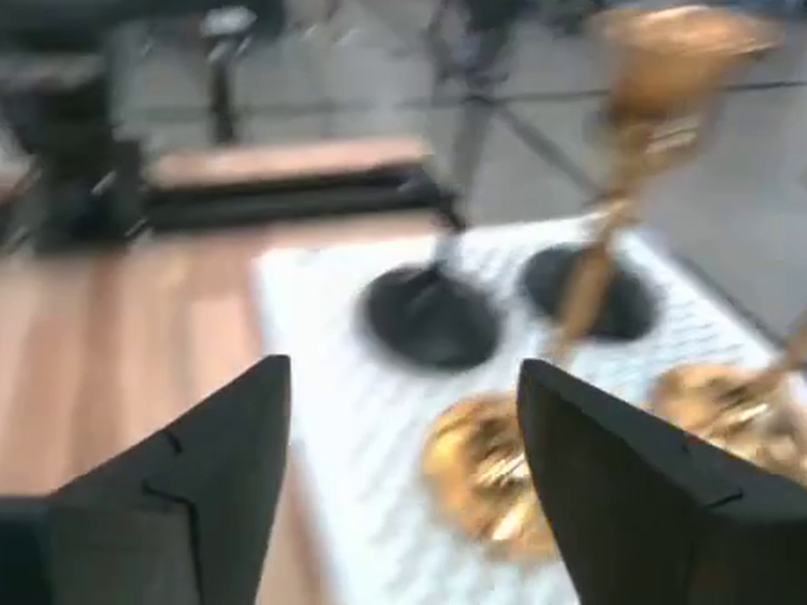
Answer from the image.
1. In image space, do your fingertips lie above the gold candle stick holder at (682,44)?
No.
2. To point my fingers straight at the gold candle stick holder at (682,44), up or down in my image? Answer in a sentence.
Shift up.
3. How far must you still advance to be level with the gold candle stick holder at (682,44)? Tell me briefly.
The gold candle stick holder at (682,44): 0.028m.
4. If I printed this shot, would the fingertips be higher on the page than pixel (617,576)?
Yes.
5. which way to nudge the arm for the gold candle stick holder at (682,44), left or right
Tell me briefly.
Confirmed: right.
